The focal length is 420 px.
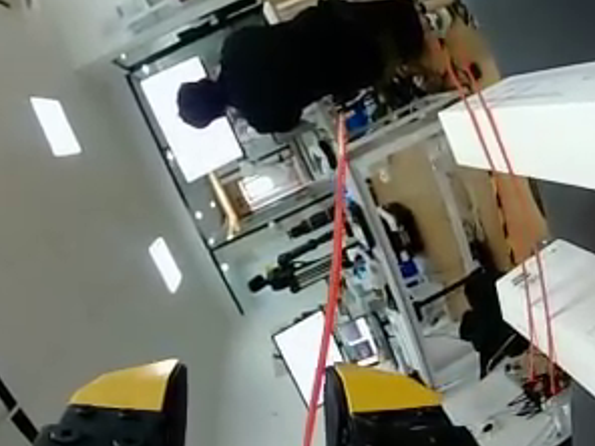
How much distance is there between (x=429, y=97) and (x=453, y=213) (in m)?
0.700

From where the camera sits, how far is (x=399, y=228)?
411.5 cm

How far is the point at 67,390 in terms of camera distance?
6.895 ft

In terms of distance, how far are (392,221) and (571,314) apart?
152.43 inches

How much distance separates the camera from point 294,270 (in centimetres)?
427.8

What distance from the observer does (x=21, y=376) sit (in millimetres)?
1764

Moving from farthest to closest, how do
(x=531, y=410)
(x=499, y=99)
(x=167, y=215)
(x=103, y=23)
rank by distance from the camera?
(x=167, y=215), (x=103, y=23), (x=531, y=410), (x=499, y=99)

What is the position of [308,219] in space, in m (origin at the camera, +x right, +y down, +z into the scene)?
(0.142, -0.038, 5.453)

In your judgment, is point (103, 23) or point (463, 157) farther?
point (103, 23)

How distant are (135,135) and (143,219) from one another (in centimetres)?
157.6

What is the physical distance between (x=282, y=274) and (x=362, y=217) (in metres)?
2.397

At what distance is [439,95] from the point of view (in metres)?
2.073

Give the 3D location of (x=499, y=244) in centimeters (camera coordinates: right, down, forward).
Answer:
(121.3, 14.6, 234.0)

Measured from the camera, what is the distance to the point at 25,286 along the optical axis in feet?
7.000

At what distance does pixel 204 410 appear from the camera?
3.921 metres

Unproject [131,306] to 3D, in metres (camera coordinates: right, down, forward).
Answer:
(-1.458, 0.767, 3.530)

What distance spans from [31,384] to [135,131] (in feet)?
14.755

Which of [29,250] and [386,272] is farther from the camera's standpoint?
[29,250]

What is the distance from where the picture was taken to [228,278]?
6346 mm

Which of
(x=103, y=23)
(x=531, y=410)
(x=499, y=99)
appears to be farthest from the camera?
(x=103, y=23)

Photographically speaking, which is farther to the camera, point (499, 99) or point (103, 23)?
point (103, 23)

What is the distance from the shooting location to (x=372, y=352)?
2610 mm

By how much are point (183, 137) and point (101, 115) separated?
3.085m
